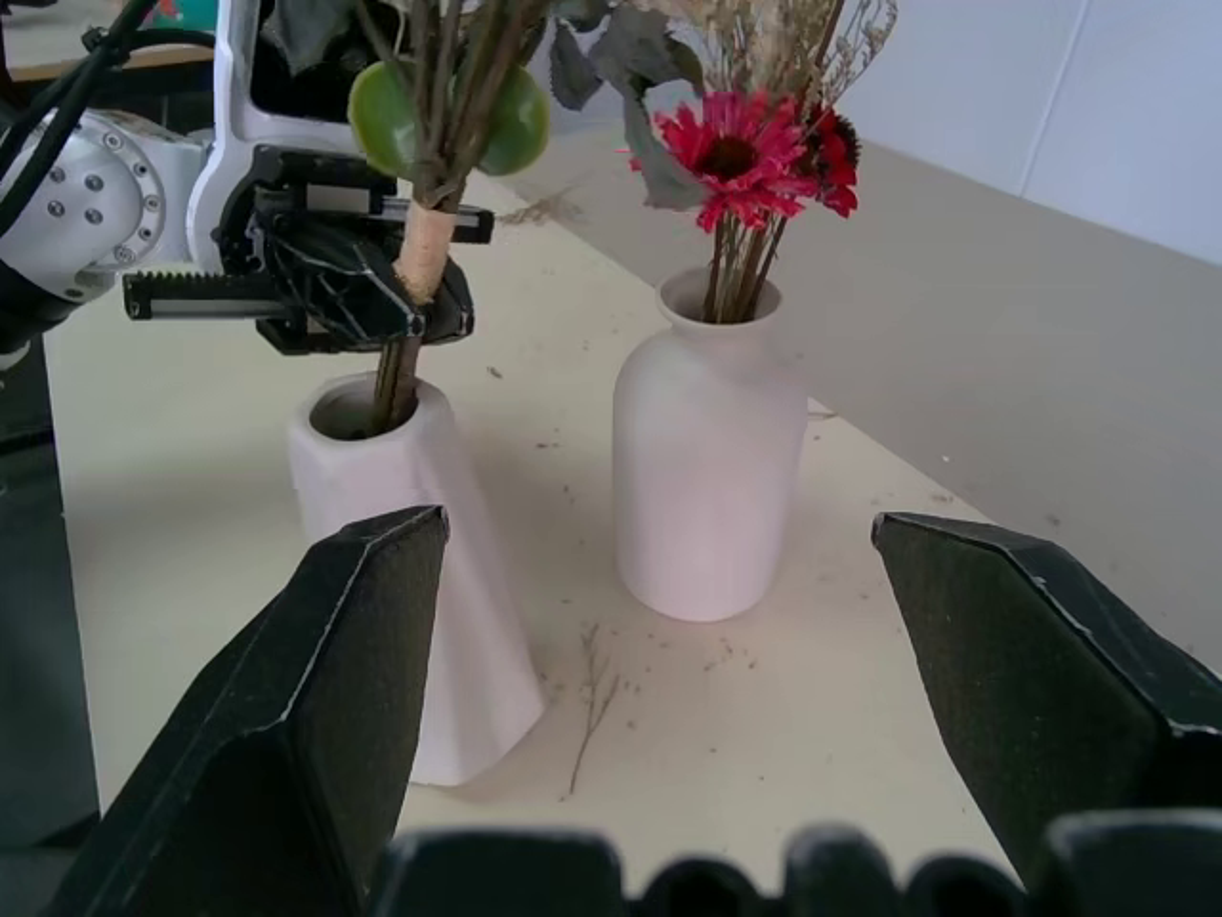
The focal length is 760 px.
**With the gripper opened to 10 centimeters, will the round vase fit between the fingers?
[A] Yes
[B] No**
A

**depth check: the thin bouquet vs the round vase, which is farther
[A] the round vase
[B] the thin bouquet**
A

